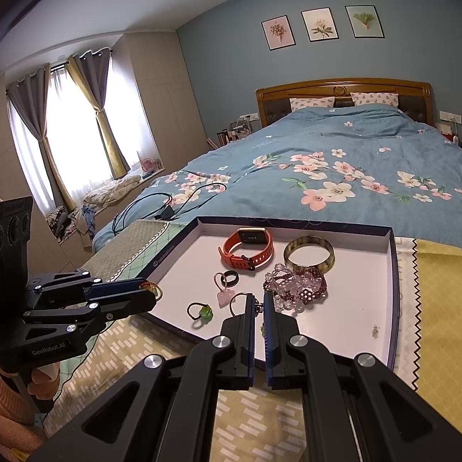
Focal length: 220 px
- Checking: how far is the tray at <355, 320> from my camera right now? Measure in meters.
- 0.185m
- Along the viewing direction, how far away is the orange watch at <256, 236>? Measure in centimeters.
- 30.1cm
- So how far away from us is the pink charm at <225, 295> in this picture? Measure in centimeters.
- 23.9cm
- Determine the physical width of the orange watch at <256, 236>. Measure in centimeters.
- 7.0cm
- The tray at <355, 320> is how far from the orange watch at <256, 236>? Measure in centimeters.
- 17.2cm
